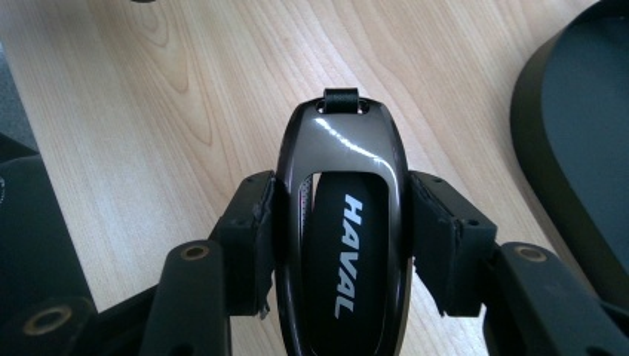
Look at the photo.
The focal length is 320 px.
Prompt: I need the actual distance from the glossy HAVAL car key fob near x=341, y=223 to the surface at x=58, y=264, not the on-screen one.
Response: Roughly 19.5 cm

Prompt: Of the two, the glossy HAVAL car key fob near x=341, y=223 and the black tray near x=579, y=149, which is closest to the camera?
Response: The glossy HAVAL car key fob

Prompt: What is the distance between the camera and the surface at x=515, y=198?
Response: Roughly 19.5 cm

Prompt: Judging from the image, how far is the black tray near x=579, y=149 from the surface at x=371, y=325?
Response: Roughly 19.5 cm

Prompt: Please tell me whether the surface at x=371, y=325 or the surface at x=564, y=162 is farther from the camera.
Response: The surface at x=564, y=162

Prompt: Which sits in front relative to the camera, the surface at x=58, y=264 or the surface at x=322, y=242?
Response: The surface at x=322, y=242

Prompt: The surface at x=322, y=242 is how far from the surface at x=564, y=162?
Response: Roughly 18.8 cm

Prompt: Distance from the surface at x=236, y=226 to the surface at x=285, y=18?
Response: Roughly 18.6 cm

